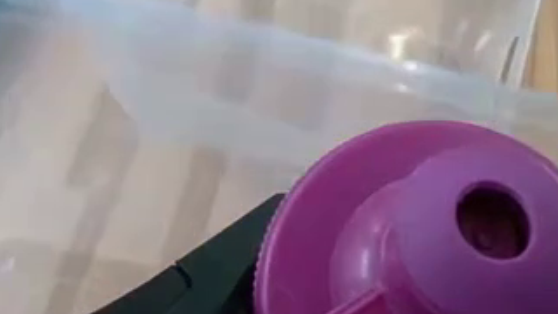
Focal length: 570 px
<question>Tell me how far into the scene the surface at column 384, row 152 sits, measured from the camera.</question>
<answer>About 7.7 cm</answer>
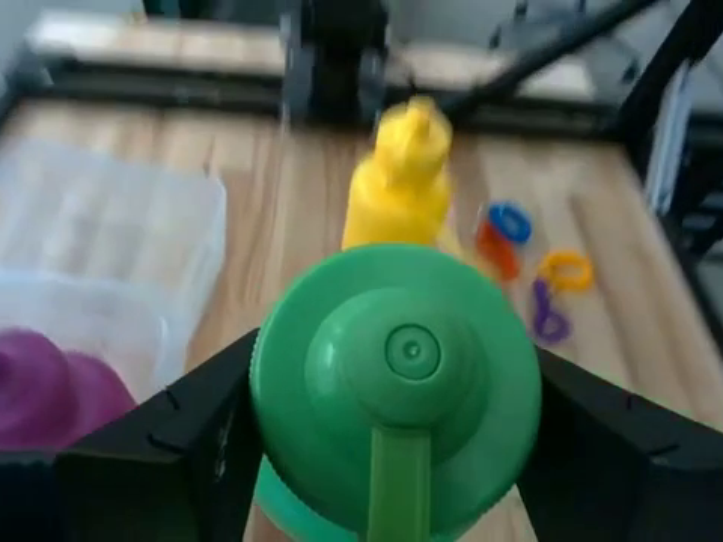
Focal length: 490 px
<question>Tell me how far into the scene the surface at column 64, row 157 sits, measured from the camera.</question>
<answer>About 50.3 cm</answer>
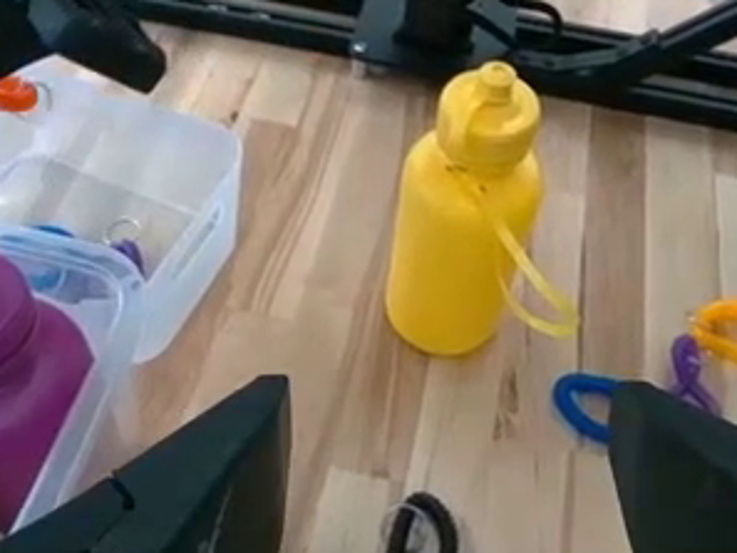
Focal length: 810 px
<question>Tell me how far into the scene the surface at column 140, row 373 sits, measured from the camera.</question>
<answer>About 47.8 cm</answer>
